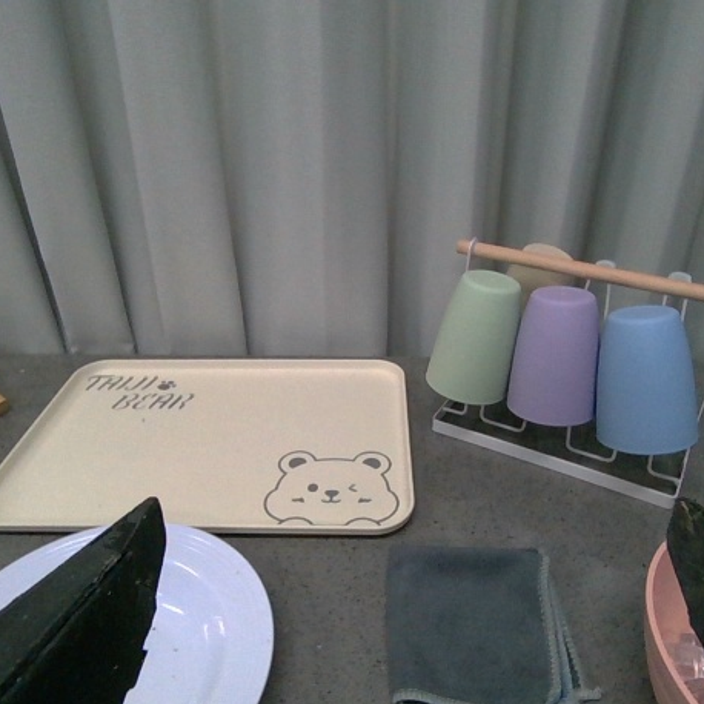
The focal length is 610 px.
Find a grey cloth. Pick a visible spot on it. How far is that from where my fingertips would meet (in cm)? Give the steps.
Where the fingertips would meet: at (402, 514), depth: about 10.0 cm
Grey cloth: at (481, 646), depth: about 40.0 cm
Forward = object depth - fingertip depth = 40.0 - 10.0 = 30.0 cm
Right of the fingertips: about 7.6 cm
Down from the fingertips: about 15.5 cm
Total distance = sqrt(forward^2 + right^2 + down^2) = sqrt(30.0^2 + 7.6^2 + 15.5^2) = 34.6 cm
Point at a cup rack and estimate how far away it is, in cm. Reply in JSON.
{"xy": [571, 452], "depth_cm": 57.8}
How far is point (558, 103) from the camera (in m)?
0.62
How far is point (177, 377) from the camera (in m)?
0.73
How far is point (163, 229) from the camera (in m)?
0.67
